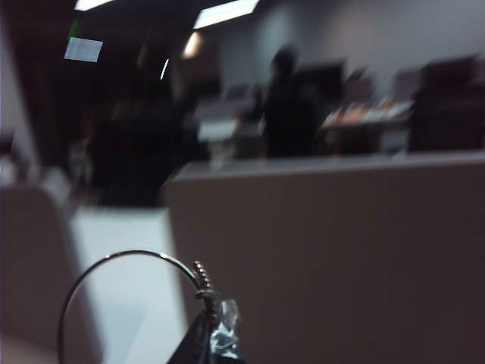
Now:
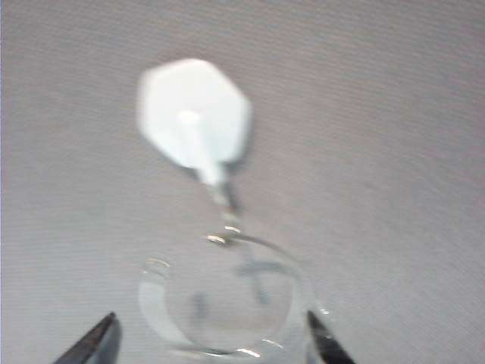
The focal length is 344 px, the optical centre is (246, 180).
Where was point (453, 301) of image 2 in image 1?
out of view
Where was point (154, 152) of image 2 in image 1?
out of view
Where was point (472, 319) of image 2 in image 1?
out of view
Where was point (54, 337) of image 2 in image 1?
out of view
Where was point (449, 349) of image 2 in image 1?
out of view
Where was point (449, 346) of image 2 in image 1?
out of view
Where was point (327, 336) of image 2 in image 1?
on the gripper
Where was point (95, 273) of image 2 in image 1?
out of view
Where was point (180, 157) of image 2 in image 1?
out of view
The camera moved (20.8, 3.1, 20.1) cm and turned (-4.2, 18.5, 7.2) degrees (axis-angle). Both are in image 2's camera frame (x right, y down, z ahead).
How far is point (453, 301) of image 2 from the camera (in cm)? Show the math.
Same point in image 1: out of view, so can't triangulate
Depth by eye ≈ 11.9 cm
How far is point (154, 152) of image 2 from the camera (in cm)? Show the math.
Same point in image 1: out of view, so can't triangulate
Depth by eye ≈ 10.9 cm
